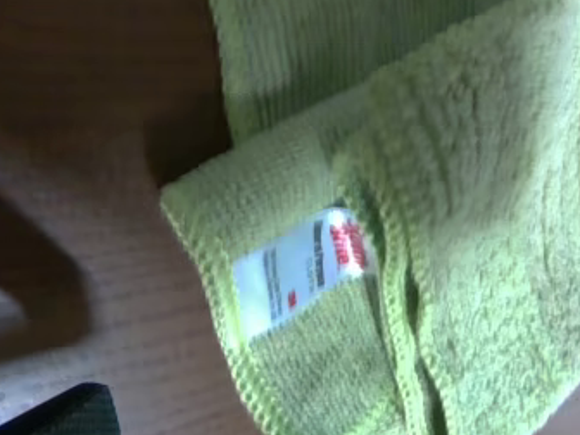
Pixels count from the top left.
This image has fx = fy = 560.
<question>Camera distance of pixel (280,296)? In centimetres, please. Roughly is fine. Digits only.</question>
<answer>12</answer>
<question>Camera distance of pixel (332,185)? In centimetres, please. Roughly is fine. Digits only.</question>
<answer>12</answer>
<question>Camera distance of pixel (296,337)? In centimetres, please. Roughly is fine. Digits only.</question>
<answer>13</answer>
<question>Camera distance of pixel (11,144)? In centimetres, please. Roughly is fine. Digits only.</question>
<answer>10</answer>
